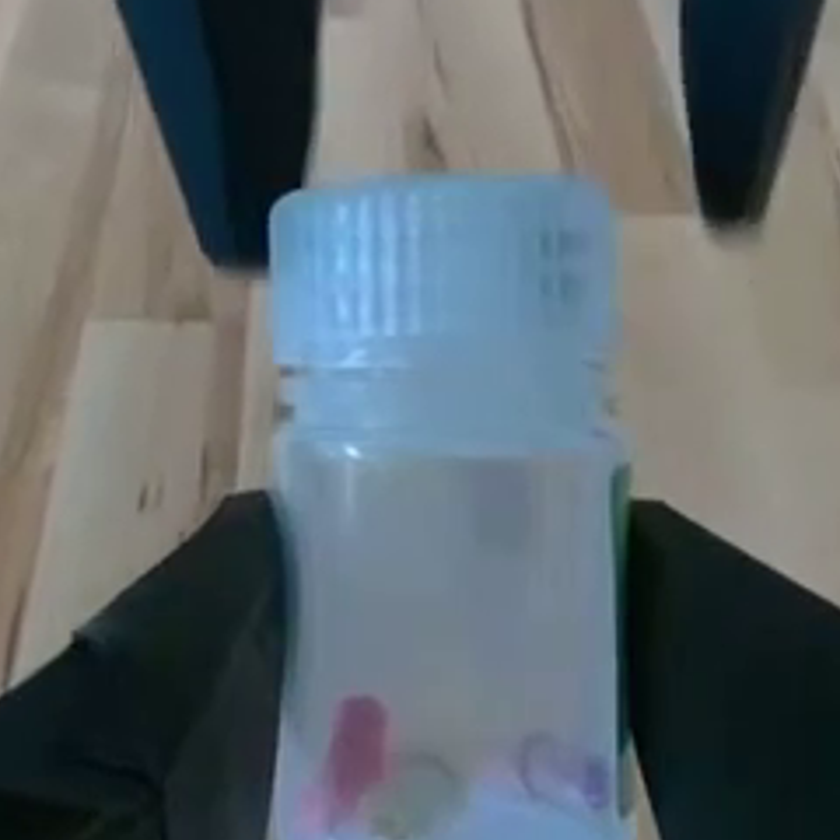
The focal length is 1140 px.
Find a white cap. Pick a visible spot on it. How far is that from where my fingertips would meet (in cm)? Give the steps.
Where the fingertips would meet: at (469, 558), depth ≈ 11.0 cm
White cap: at (432, 264), depth ≈ 9.8 cm
Ahead = object depth - fingertip depth = 9.8 - 11.0 = -1.2 cm
Right of the fingertips ≈ -0.4 cm
Down from the fingertips ≈ -2.7 cm
Distance = √(ahead² + right² + down²) = √((-1.2)² + (-0.4)² + (-2.7)²) = 3.0 cm
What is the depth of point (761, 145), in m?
0.107
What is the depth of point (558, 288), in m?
0.098
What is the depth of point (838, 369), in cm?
29.7
